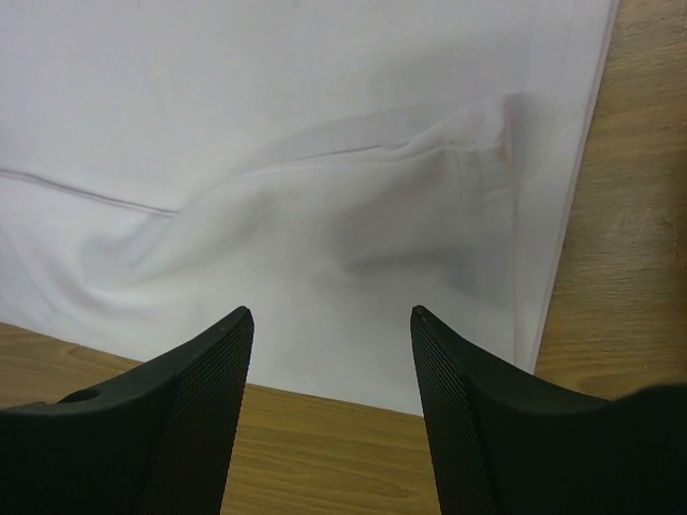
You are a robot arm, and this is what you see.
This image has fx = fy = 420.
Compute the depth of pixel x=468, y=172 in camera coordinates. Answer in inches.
5.8
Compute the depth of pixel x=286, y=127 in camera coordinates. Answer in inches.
6.5
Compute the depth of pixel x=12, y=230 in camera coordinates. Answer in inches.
9.8
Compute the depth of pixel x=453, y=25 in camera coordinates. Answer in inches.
5.2
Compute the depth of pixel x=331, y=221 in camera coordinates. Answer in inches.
6.9
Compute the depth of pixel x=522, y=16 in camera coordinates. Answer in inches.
4.9
